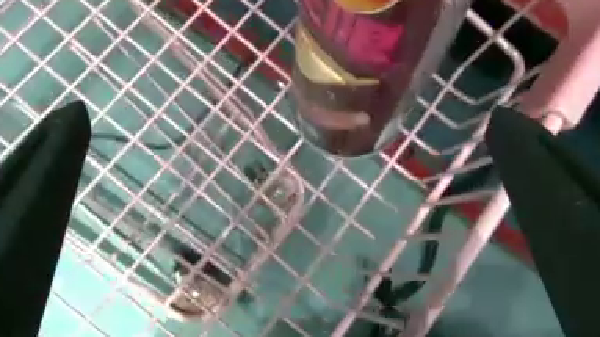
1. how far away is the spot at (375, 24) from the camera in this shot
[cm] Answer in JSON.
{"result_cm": 16.0}
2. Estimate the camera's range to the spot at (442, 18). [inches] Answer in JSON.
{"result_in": 6.5}
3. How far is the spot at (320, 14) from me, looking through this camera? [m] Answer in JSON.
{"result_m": 0.172}
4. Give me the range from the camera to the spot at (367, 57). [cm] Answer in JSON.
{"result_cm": 17.8}
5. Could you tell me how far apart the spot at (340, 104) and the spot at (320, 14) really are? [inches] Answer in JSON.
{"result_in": 2.1}
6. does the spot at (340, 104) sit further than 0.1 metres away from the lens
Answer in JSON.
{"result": true}
